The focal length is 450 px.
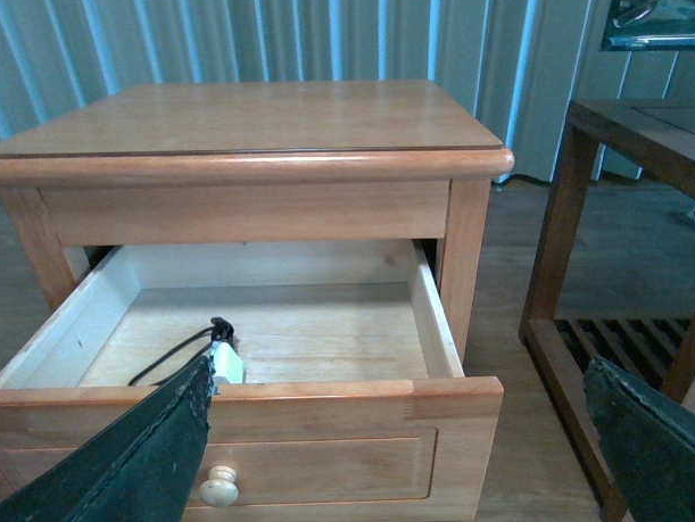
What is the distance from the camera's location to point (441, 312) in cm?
40.6

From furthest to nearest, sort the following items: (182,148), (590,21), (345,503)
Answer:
(590,21)
(182,148)
(345,503)

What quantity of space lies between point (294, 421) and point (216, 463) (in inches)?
2.69

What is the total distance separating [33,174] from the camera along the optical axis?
1.283ft

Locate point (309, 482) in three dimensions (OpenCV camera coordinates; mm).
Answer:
(-27, 158, 320)

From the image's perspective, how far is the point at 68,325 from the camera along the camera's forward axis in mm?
419

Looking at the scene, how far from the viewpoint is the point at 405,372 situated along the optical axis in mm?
437

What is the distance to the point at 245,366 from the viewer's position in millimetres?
449

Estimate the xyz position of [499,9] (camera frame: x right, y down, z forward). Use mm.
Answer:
(465, -768, 1373)

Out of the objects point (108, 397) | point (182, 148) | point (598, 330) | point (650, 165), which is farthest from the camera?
point (598, 330)

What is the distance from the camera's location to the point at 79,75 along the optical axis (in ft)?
4.831

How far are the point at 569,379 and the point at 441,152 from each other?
1.765 ft

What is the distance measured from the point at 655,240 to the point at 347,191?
1.215m

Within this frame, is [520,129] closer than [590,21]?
No

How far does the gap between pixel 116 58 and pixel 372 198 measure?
1.429 meters

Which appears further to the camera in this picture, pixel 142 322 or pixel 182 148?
pixel 142 322

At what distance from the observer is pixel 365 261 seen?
0.549 meters

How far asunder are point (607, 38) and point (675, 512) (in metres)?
0.500

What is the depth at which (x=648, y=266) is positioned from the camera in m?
1.144

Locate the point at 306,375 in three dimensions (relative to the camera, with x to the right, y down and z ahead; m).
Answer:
(-0.040, 0.112, 0.439)

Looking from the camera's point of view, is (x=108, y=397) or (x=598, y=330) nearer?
(x=108, y=397)

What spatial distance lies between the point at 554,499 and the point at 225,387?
21.85 inches

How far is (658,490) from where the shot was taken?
0.075m
